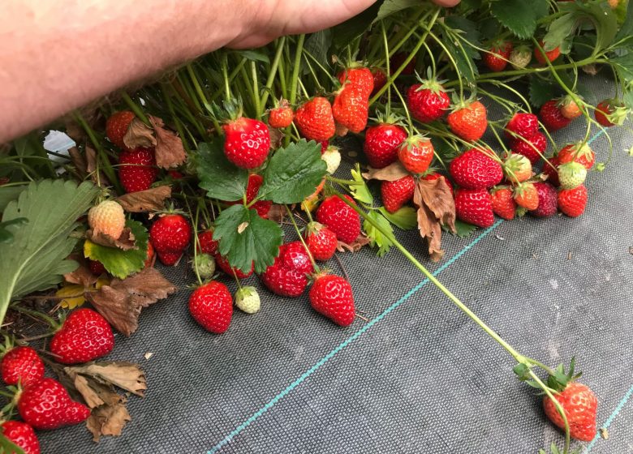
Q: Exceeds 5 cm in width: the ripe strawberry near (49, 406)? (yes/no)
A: No.
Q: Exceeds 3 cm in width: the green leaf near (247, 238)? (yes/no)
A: Yes.
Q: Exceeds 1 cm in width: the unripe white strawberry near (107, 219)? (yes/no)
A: Yes.
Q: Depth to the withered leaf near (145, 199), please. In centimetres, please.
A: 52.6 cm.
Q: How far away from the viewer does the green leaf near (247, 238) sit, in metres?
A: 0.499 m.
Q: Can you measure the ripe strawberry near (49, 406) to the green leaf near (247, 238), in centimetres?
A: 15.4 cm.
